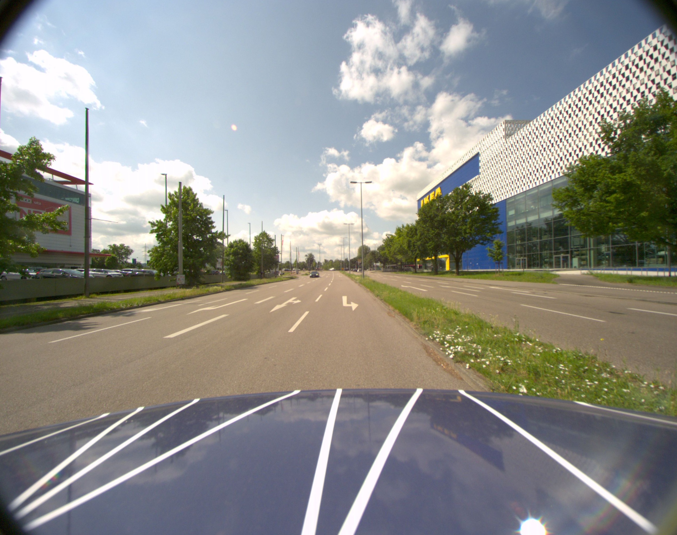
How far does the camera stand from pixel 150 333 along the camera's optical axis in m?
6.87

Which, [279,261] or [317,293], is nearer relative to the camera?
[317,293]

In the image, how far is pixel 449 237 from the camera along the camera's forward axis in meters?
40.4

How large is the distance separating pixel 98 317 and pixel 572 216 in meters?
32.8

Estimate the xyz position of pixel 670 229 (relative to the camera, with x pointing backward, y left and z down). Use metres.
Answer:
(-17.39, -24.22, -3.00)

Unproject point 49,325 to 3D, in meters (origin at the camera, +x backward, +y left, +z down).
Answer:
(-7.99, 9.77, 1.84)

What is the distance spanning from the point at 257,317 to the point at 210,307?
425cm

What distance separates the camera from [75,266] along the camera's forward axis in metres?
71.5

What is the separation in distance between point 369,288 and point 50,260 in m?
88.7

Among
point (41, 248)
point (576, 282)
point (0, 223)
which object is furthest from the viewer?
point (576, 282)

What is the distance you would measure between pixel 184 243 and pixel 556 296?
30011 mm

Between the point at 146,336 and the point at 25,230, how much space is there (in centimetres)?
1126

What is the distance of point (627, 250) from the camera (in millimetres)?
42631

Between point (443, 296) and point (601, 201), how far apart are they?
16.7m

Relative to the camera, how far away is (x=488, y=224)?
35.1m

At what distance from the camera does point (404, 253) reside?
59.5 m

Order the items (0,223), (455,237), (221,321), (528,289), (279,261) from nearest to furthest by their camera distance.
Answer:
(221,321), (0,223), (528,289), (455,237), (279,261)

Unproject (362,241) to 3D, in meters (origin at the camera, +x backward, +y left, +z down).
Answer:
(-28.78, -2.76, -3.43)

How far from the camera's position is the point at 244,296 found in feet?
53.5

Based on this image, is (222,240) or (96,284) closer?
(96,284)

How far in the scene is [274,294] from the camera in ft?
55.8

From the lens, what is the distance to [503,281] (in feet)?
84.6

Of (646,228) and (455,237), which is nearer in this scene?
(646,228)
